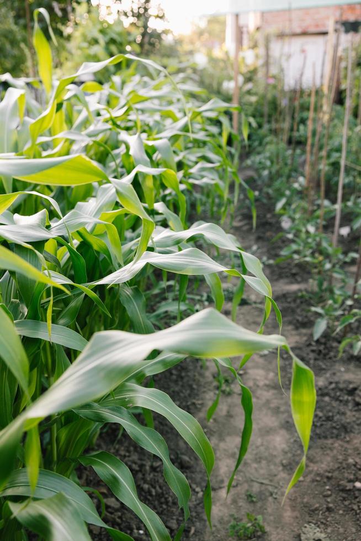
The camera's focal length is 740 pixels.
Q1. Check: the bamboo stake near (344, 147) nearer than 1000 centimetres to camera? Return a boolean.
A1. True

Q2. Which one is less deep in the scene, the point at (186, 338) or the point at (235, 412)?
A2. The point at (186, 338).

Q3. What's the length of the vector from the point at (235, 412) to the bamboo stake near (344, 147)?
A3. 181 centimetres.

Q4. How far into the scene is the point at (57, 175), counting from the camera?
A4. 267 centimetres.

